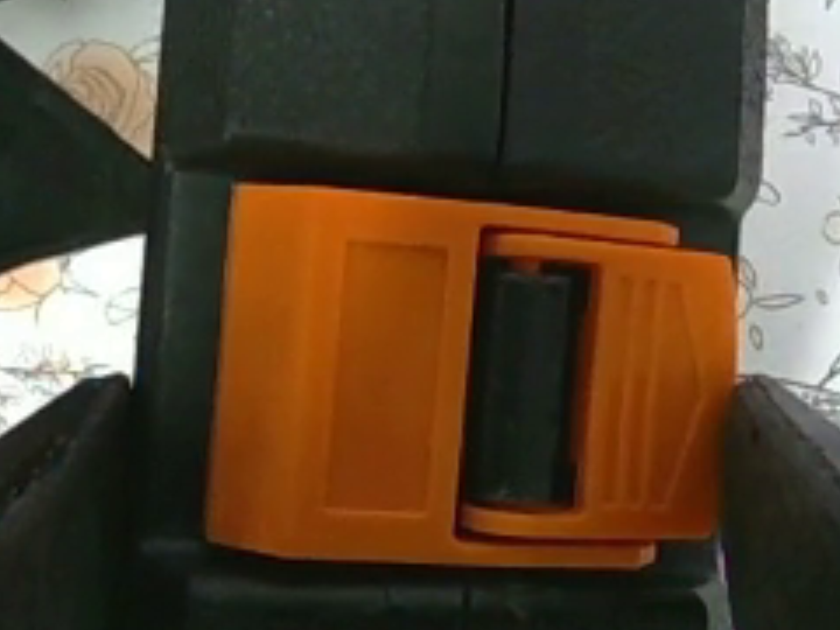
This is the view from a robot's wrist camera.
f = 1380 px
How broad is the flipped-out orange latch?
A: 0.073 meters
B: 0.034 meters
B
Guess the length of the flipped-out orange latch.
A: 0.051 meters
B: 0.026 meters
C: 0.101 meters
A
